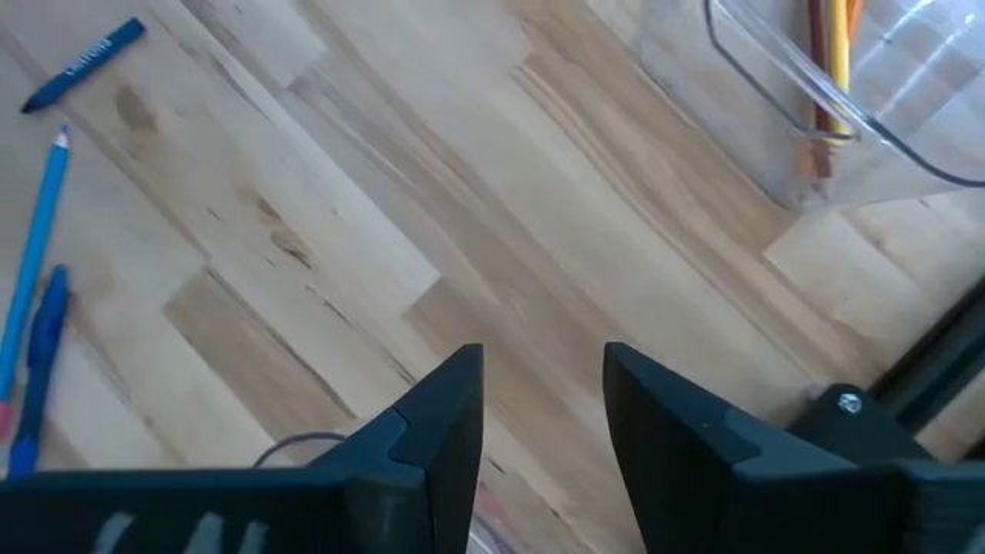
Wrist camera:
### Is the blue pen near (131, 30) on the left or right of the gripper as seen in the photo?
left

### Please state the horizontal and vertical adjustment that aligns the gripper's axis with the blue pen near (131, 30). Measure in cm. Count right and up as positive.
(-23.4, 9.2)

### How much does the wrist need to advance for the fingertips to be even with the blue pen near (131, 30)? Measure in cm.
23.5

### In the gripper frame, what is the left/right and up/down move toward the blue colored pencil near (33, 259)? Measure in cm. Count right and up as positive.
(-28.6, -3.5)

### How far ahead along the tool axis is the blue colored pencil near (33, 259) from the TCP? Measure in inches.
7.1

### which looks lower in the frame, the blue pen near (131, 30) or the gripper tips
the gripper tips

